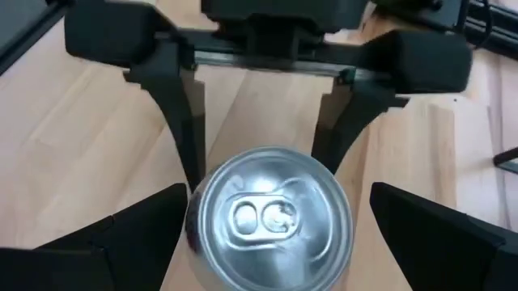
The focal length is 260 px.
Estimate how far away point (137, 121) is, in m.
0.230
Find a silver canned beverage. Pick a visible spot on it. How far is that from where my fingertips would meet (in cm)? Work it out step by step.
Where the fingertips would meet: pixel (282, 191), depth ~ 10.9 cm
Silver canned beverage: pixel (269, 221), depth ~ 8.8 cm
Ahead = object depth - fingertip depth = 8.8 - 10.9 = -2.1 cm
Right of the fingertips ~ -0.7 cm
Down from the fingertips ~ 0.6 cm
Distance = sqrt(ahead**2 + right**2 + down**2) = sqrt((-2.1)**2 + (-0.7)**2 + 0.6**2) = 2.3 cm
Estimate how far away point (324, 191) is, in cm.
9.5
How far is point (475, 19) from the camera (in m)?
0.348
